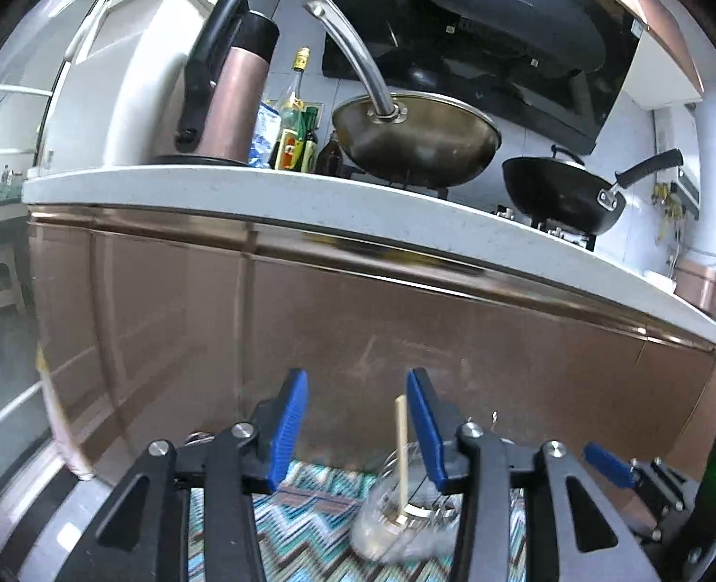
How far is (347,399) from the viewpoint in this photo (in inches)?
12.16

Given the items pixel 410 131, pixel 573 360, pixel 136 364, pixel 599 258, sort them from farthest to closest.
pixel 410 131 → pixel 136 364 → pixel 573 360 → pixel 599 258

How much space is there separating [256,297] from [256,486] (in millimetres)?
236

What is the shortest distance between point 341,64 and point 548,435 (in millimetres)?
962

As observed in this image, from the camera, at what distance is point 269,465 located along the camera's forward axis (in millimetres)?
65

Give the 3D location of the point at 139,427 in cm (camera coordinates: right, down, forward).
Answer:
(-37.2, 22.9, 34.9)

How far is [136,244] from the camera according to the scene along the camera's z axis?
268 millimetres

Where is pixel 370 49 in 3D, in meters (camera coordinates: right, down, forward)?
(0.035, -0.663, 0.592)

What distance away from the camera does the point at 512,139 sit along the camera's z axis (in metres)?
0.730

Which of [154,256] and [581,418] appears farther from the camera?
[581,418]

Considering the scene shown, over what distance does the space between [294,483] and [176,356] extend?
0.701ft

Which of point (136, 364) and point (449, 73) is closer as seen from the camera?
point (136, 364)

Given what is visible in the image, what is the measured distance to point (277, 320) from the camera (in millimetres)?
286

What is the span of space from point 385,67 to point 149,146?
0.651 metres

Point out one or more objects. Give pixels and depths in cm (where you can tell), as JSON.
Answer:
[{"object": "black pan", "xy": [559, 192], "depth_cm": 44.8}, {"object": "steel wok", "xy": [419, 140], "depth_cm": 41.9}, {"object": "clear jar", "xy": [399, 524]}, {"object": "single wooden chopstick", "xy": [401, 452]}, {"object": "zigzag-patterned mat", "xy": [313, 504], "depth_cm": 26.9}]

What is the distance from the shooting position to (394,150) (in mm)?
447

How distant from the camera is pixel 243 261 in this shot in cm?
27.1

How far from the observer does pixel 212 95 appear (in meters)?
0.266
